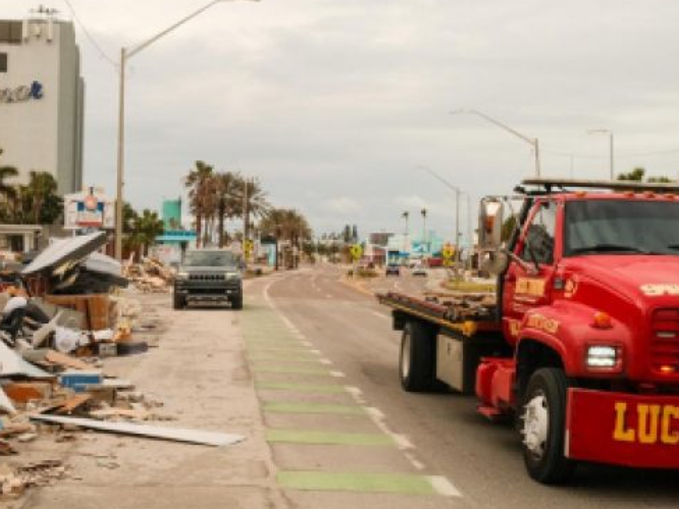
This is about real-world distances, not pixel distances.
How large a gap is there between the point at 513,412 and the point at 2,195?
70.7 meters

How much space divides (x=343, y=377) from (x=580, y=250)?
22.6 ft

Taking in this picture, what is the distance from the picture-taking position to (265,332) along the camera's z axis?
2420cm

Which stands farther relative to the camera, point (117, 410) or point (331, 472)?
point (117, 410)

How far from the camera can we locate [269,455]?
914cm

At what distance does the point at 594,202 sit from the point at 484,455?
245 centimetres

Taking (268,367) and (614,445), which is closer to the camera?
(614,445)

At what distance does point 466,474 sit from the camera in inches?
337

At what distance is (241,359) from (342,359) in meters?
1.83

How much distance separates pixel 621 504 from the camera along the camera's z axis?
7728 mm

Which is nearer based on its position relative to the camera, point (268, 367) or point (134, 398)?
point (134, 398)

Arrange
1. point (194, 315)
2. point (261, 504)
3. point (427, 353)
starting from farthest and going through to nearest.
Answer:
1. point (194, 315)
2. point (427, 353)
3. point (261, 504)

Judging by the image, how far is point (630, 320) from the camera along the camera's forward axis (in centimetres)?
770

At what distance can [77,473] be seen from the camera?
8.12 meters

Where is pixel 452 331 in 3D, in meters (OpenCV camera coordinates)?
(1.23, 0.84, 11.56)

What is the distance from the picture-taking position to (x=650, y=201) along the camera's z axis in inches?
376

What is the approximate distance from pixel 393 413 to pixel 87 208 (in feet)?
92.6

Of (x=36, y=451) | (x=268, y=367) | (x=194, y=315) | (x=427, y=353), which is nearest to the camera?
(x=36, y=451)

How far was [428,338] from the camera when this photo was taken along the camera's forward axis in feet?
43.6

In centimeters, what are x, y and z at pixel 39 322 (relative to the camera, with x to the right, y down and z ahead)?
(-505, 115, 1744)

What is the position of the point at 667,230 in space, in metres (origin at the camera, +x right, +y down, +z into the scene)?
(2.80, -0.20, 9.22)

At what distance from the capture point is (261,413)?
1161 cm

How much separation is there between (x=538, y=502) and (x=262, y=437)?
327cm
